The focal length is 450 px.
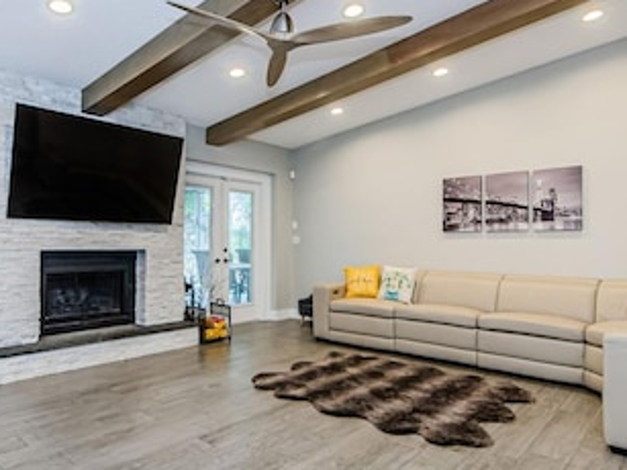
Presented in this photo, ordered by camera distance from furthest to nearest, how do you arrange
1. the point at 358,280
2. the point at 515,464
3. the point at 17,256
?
the point at 358,280, the point at 17,256, the point at 515,464

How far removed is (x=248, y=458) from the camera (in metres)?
2.38

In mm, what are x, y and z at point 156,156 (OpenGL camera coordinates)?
(-1776, 854, -4771)

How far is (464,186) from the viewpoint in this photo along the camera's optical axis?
5628mm

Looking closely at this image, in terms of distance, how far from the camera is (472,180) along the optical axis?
5566mm

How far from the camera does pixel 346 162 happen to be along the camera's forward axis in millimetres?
6731

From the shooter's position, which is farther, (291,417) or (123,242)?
(123,242)

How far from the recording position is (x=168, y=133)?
512 centimetres

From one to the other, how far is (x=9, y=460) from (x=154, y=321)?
272cm

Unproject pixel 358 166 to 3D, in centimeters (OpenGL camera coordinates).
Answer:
(53, 95, -659)

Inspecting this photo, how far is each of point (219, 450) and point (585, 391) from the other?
3.07 meters

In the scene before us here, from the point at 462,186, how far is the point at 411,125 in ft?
3.56

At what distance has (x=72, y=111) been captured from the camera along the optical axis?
428 cm

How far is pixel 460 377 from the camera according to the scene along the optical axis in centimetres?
418

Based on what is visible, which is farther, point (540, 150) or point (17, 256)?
point (540, 150)

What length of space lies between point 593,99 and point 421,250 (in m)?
2.29

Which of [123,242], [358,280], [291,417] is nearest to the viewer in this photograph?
[291,417]

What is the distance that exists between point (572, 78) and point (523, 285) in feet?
6.97

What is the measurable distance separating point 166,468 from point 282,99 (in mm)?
3982

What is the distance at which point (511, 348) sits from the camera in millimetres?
4343

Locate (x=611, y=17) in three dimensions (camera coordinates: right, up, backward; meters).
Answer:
(2.42, 1.81, -4.29)

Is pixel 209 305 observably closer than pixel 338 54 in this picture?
No

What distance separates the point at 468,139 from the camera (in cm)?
562
